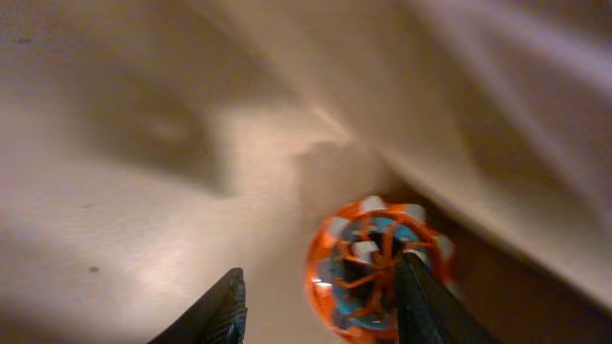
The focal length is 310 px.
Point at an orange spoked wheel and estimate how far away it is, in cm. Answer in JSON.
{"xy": [375, 229], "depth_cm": 12.3}
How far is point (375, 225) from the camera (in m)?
0.124
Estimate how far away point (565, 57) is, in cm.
13.3
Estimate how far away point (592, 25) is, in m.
0.132
